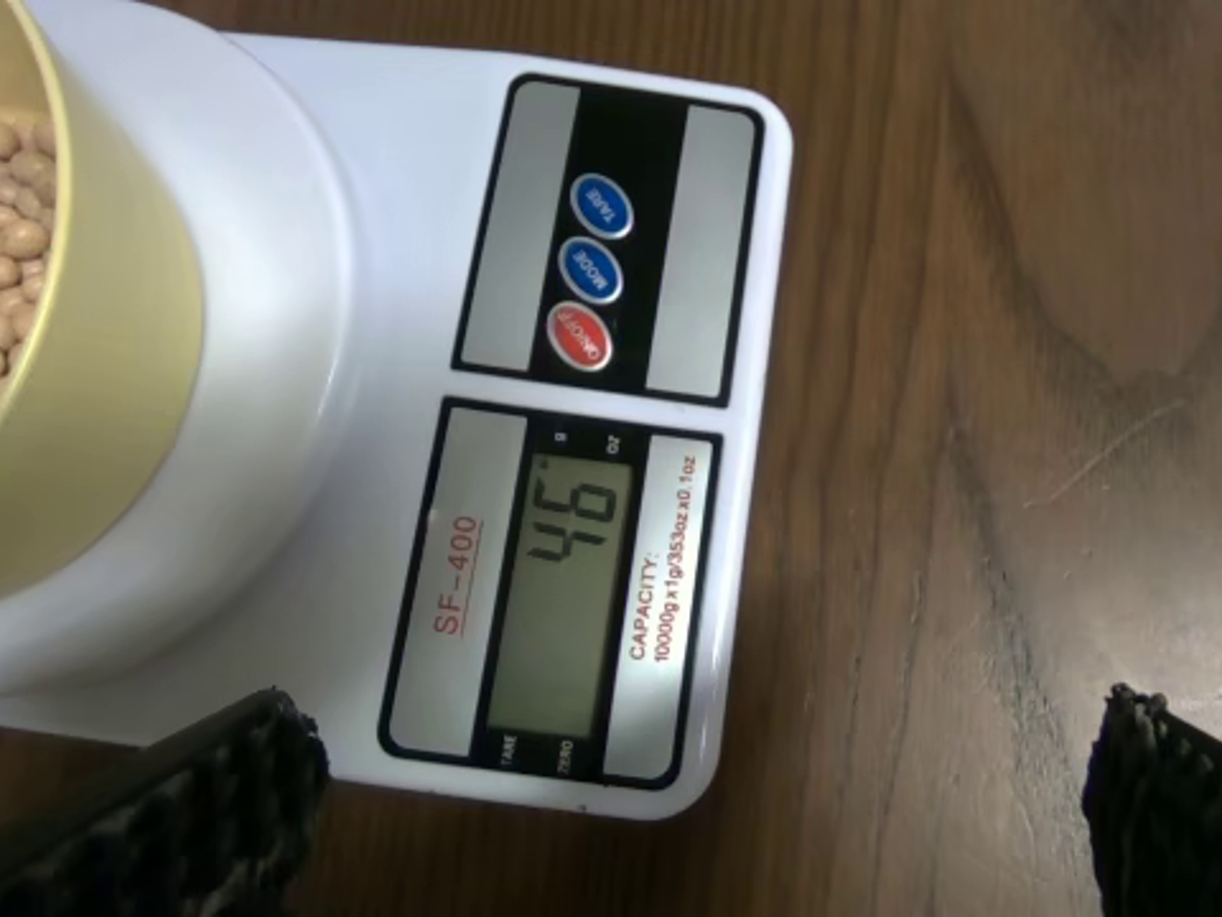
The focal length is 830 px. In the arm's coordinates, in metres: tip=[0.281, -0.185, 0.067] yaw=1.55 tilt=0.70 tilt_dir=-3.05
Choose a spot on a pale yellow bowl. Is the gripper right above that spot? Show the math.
Pale yellow bowl: at (75, 441)
Going straight down, the gripper lands at: (740, 714)
Error right in the image ≈ -0.091 m
Error up in the image ≈ 0.039 m
Image right, in the arm's axes = (cos(yaw), sin(yaw)) = (cos(1.55), sin(1.55)) = (0.021, 1.000)
Image up, in the arm's axes = (-sin(yaw), cos(yaw)) = (-1.000, 0.021)
Move = error right × image right + error up × image up = -0.091 × (0.021, 1.000) + 0.039 × (-1.000, 0.021) = (-0.041, -0.090) m
New position = tip + move = (0.281, -0.185) + (-0.041, -0.090) = (0.240, -0.275) m
Distance to move = √((-0.041)² + (-0.090)²) = 0.099 m
Lined up (within 0.02 m)? 0.099 ≥ 0.02, so no
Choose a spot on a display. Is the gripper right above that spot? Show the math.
Display: at (571, 523)
Going straight down, the gripper lands at: (740, 714)
Error right in the image ≈ -0.032 m
Error up in the image ≈ 0.036 m
Image right, in the arm's axes = (cos(yaw), sin(yaw)) = (cos(1.55), sin(1.55)) = (0.021, 1.000)
Image up, in the arm's axes = (-sin(yaw), cos(yaw)) = (-1.000, 0.021)
Move = error right × image right + error up × image up = -0.032 × (0.021, 1.000) + 0.036 × (-1.000, 0.021) = (-0.037, -0.031) m
New position = tip + move = (0.281, -0.185) + (-0.037, -0.031) = (0.244, -0.216) m
Distance to move = √((-0.037)² + (-0.031)²) = 0.048 m
Lined up (within 0.02 m)? 0.048 ≥ 0.02, so no
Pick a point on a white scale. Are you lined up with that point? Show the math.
White scale: at (426, 543)
Going straight down, the gripper lands at: (740, 714)
Error right in the image ≈ -0.059 m
Error up in the image ≈ 0.032 m
Image right, in the arm's axes = (cos(yaw), sin(yaw)) = (cos(1.55), sin(1.55)) = (0.021, 1.000)
Image up, in the arm's axes = (-sin(yaw), cos(yaw)) = (-1.000, 0.021)
Move = error right × image right + error up × image up = -0.059 × (0.021, 1.000) + 0.032 × (-1.000, 0.021) = (-0.033, -0.058) m
New position = tip + move = (0.281, -0.185) + (-0.033, -0.058) = (0.248, -0.243) m
Distance to move = √((-0.033)² + (-0.058)²) = 0.067 m
Lined up (within 0.02 m)? 0.067 ≥ 0.02, so no
